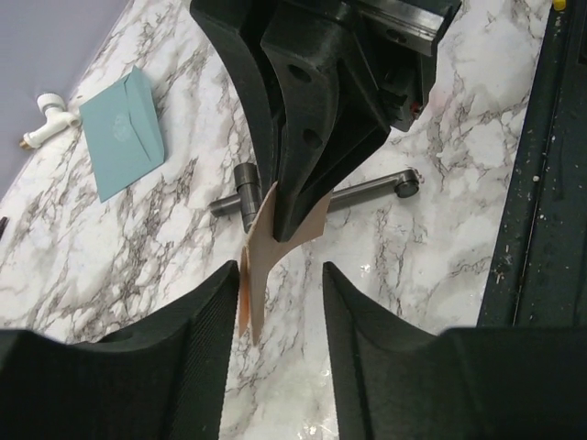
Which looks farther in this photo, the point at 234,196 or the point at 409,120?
the point at 234,196

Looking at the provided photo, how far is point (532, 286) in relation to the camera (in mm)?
322

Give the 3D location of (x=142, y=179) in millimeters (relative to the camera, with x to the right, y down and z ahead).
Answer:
(-219, -64, 508)

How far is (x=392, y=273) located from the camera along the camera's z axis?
36.0cm

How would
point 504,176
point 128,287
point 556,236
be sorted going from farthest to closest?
point 128,287 → point 504,176 → point 556,236

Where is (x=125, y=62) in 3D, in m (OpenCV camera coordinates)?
(-0.301, -0.284, 0.626)

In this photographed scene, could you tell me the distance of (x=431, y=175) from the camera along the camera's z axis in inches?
15.17

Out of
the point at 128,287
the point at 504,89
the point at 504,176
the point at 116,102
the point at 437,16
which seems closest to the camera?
the point at 437,16

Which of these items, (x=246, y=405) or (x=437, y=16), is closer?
(x=437, y=16)

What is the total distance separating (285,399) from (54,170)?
0.513 meters

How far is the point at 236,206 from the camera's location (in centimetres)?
42.4

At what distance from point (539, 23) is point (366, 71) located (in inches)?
17.42

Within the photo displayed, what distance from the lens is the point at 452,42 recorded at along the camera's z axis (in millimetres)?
440

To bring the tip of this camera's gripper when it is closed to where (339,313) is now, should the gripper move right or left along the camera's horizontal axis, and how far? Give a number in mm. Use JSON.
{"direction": "right", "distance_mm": 19}

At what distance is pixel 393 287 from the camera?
35.5 centimetres

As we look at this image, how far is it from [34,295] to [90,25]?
1.630 ft

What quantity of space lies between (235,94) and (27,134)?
367mm

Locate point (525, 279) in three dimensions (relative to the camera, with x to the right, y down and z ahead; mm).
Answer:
(210, 50, 327)

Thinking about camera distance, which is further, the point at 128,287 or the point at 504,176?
the point at 128,287

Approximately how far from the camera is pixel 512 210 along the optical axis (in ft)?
1.148

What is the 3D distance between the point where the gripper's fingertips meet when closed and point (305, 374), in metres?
0.237

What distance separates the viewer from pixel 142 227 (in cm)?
47.6

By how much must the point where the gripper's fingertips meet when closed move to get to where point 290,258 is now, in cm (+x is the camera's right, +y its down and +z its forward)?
(0.0, 1.8, 24.9)

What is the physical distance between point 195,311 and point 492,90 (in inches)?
16.97

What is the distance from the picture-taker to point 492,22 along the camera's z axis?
43.4 centimetres

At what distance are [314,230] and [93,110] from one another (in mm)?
541

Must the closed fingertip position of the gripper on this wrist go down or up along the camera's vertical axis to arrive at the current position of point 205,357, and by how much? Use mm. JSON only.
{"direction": "down", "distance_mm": 18}
